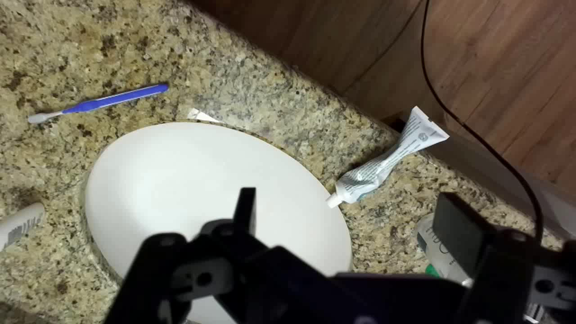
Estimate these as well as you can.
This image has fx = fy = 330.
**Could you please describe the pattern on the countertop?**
The countertop has a speckled pattern of tan, brown, grey and dark flecks.

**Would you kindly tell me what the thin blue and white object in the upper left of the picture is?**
A toothbrush

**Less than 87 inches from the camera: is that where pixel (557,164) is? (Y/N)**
Y

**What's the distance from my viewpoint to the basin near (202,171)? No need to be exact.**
I'd say 18 inches.

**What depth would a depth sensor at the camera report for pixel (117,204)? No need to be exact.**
Roughly 19 inches from the viewpoint.

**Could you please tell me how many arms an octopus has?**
An octopus has eight arms.

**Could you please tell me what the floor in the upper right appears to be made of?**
Wood or wood-look planks

